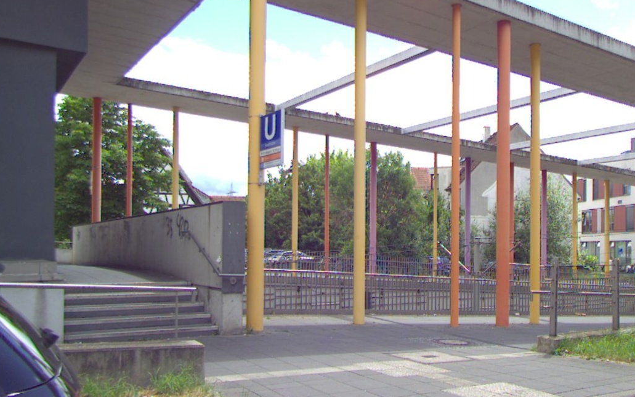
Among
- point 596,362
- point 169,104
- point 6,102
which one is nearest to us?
point 596,362

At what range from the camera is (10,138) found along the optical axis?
914cm

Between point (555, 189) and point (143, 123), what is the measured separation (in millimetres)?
38712

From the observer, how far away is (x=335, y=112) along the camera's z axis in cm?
2364

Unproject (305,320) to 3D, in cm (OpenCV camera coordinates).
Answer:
(-21, 214, 1097)

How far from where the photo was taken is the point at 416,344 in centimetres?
874

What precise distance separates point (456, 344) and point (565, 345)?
1621 millimetres

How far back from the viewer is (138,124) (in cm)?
3176

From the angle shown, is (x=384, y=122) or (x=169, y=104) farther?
(x=384, y=122)

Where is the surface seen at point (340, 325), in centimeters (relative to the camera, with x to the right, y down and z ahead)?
(41, 213, 1039)

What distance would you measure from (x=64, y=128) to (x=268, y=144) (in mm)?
25476

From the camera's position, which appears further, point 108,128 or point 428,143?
point 108,128

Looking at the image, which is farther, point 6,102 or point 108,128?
point 108,128

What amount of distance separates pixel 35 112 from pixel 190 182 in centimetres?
6454

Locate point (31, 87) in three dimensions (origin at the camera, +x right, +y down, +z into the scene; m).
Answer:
(-4.21, -1.55, 9.35)

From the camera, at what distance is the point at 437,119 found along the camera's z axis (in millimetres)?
23349

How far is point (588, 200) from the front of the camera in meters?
74.9

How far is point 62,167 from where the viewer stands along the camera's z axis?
1191 inches

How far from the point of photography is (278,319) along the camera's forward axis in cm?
1083

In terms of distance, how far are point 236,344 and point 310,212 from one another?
3582 centimetres

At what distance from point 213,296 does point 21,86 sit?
406 centimetres

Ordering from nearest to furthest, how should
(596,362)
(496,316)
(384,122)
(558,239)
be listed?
(596,362)
(496,316)
(384,122)
(558,239)

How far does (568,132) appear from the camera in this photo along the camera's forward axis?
24.7 metres
